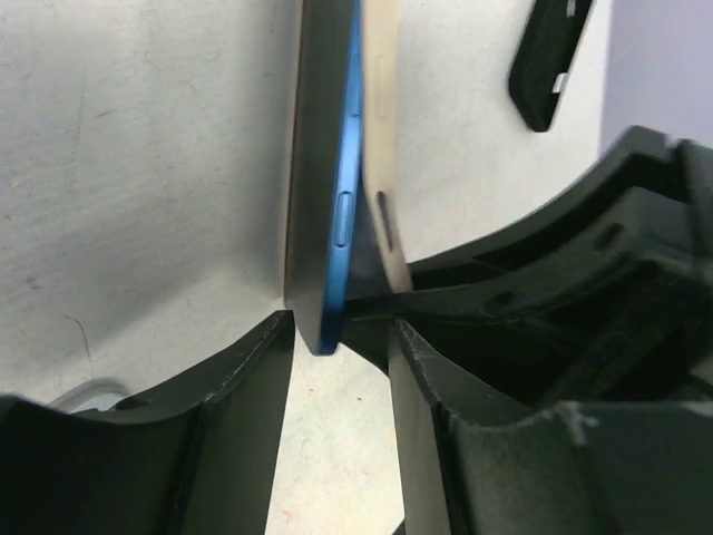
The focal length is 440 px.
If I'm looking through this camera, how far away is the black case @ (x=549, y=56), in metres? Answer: It's 0.355 metres away.
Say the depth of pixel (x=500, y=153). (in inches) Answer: The depth is 13.6 inches.
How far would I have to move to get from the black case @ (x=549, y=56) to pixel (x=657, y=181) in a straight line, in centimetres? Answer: Roughly 30.2 centimetres in a straight line.
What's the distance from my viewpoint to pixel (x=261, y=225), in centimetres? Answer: Depth: 19.7 centimetres.
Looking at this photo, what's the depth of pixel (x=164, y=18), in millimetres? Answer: About 149 millimetres.
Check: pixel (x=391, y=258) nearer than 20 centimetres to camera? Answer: Yes
